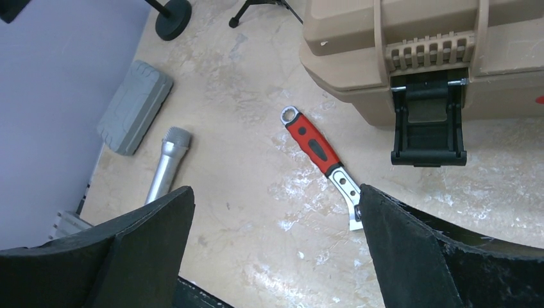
If you faced the camera, which of your ears, right or left, would be nearer to the tan toolbox seen at (410,45)?
left
Pulling the tan toolbox seen at (410,45) to centre it in the picture: is the trailing edge its right or left side?
right
